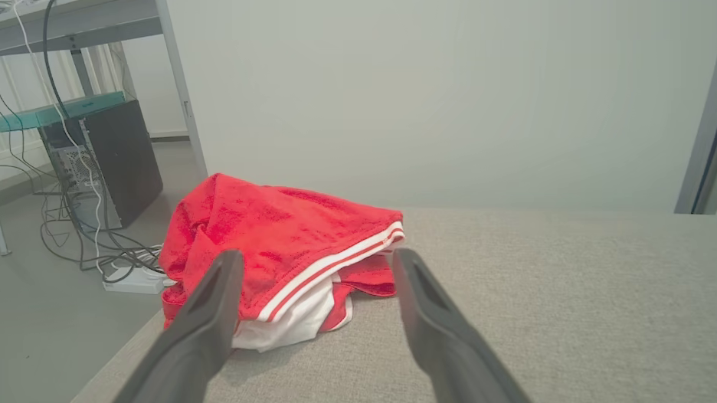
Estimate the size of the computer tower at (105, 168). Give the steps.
Actual size ≈ 41.3 cm
Edge pixels: (88, 114), (123, 226)
Apparent size = √((123 − 88)² + (226 − 114)²) = 117 px
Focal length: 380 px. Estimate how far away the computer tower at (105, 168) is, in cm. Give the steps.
Distance from the camera = focal length × actual size / apparent size = 380 × 41.3 / 117 = 134.1 cm
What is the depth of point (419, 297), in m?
0.09
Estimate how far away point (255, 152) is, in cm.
81.0
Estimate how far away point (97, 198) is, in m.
1.31
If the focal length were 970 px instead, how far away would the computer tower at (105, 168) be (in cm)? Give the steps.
Distance from the camera = focal length × actual size / apparent size = 970 × 41.3 / 117 = 342.4 cm
